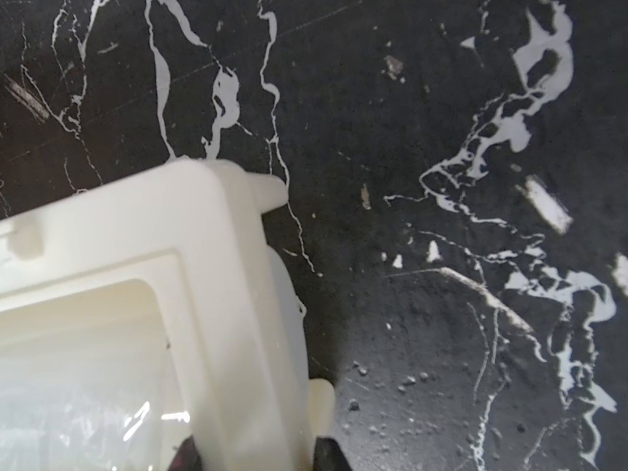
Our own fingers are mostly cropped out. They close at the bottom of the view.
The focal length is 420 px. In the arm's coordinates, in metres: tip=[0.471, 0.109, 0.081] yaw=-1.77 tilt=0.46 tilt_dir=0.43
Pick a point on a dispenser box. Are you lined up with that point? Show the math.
Dispenser box: at (73, 265)
Spot straight below the gripper: (264, 461)
Gap right in the image: about -0.035 m
Gap up in the image: about 0.044 m
Image right, in the arm's axes = (cos(yaw), sin(yaw)) = (cos(-1.77), sin(-1.77)) = (-0.198, -0.980)
Image up, in the arm's axes = (-sin(yaw), cos(yaw)) = (0.980, -0.198)
Move = gap right * image right + gap up * image up = -0.035 * (-0.198, -0.980) + 0.044 * (0.980, -0.198) = (0.050, 0.026) m
Target = tip + move = (0.471, 0.109) + (0.050, 0.026) = (0.521, 0.135) m
Distance to move = sqrt(0.050^2 + 0.026^2) = 0.056 m
Lined up (within 0.02 m)? 0.056 >= 0.02, so no
